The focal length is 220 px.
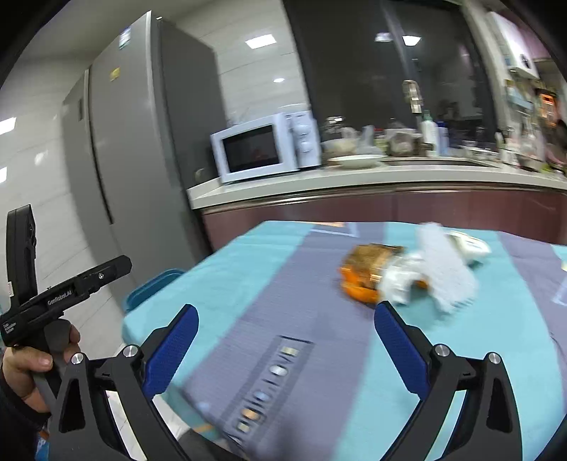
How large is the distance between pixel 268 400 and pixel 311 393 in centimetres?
3.9

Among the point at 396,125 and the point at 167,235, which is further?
the point at 396,125

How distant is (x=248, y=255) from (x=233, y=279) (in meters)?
0.086

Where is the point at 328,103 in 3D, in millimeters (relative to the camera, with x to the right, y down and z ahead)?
(262, -847, 1079)

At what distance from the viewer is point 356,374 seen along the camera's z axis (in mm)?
166

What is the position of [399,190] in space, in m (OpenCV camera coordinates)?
(0.373, -0.180, 0.622)

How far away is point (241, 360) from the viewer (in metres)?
0.206

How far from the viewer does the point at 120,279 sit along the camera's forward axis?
1.019 metres

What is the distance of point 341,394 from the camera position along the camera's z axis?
0.151 m

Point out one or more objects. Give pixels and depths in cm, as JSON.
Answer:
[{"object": "grey fridge", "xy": [142, 142], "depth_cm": 64.3}, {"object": "teal bin", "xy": [152, 287], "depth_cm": 53.5}, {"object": "white microwave", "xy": [266, 149], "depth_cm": 81.4}, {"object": "orange wrapper", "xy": [365, 273], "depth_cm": 26.2}]

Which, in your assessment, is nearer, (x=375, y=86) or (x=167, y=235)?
(x=167, y=235)

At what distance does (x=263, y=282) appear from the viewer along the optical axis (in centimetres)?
33.6

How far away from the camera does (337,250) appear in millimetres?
379

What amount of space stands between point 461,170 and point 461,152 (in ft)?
1.983

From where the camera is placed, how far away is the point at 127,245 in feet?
2.886

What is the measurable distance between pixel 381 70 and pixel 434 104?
16.47 inches

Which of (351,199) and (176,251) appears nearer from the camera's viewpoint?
(351,199)

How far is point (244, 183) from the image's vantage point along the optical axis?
84.2 centimetres
